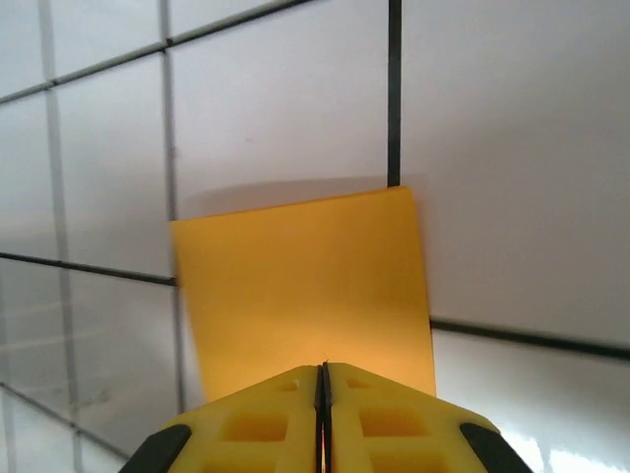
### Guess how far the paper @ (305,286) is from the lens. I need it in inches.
Roughly 5.2 inches

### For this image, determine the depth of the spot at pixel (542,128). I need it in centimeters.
Roughly 9.3 centimeters

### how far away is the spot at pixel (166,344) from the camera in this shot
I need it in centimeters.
Roughly 17.8 centimeters

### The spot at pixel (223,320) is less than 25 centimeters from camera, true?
Yes

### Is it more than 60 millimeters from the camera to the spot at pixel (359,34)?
Yes

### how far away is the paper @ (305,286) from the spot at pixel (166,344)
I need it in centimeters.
Roughly 8.6 centimeters

